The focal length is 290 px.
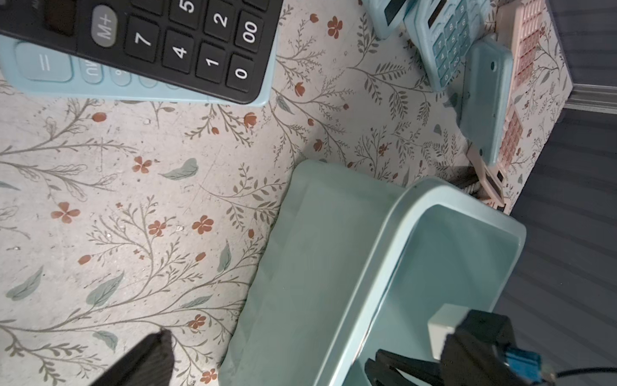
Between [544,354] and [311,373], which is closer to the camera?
[311,373]

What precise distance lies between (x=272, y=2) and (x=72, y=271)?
217mm

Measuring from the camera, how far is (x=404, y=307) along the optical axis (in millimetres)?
368

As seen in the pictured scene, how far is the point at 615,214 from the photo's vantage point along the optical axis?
585 millimetres

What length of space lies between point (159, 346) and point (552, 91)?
2.372 feet

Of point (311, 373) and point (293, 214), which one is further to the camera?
point (293, 214)

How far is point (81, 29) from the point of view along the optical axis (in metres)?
0.130

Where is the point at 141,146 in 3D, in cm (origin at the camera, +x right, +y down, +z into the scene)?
(-11.8, -3.1, 20.1)

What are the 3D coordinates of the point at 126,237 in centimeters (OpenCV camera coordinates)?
(-13.7, 3.2, 21.6)

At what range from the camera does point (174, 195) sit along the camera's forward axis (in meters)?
0.225

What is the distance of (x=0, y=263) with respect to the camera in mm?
179

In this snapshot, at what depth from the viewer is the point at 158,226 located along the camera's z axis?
0.743ft

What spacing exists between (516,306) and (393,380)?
0.568 metres

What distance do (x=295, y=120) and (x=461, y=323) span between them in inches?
7.71

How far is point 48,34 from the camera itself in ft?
0.415

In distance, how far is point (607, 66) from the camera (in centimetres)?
55.9

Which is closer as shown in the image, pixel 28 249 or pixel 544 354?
pixel 28 249

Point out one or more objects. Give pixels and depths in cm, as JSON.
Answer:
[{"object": "black calculator", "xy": [115, 3], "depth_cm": 13.2}, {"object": "box wall", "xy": [396, 248], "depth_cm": 16.4}]
